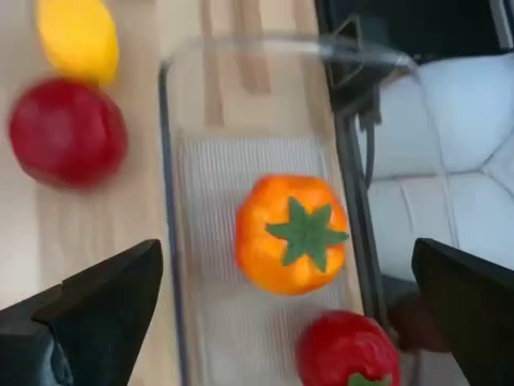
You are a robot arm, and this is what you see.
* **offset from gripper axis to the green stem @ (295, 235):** 1.2 centimeters right, then 3.6 centimeters down
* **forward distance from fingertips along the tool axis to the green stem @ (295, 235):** 8.8 centimeters
